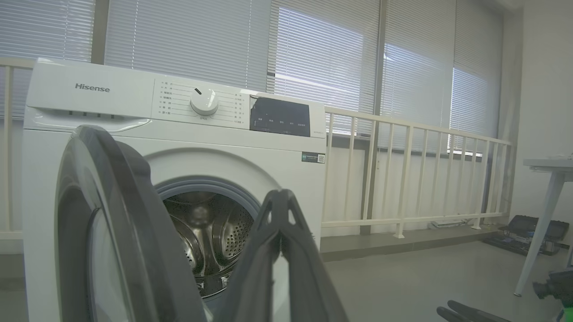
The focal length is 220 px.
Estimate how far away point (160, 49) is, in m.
1.19
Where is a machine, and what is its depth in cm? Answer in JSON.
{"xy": [229, 141], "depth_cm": 46.7}
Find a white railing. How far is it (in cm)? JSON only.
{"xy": [438, 204], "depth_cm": 169.4}
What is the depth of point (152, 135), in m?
0.42
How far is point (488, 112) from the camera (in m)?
2.03
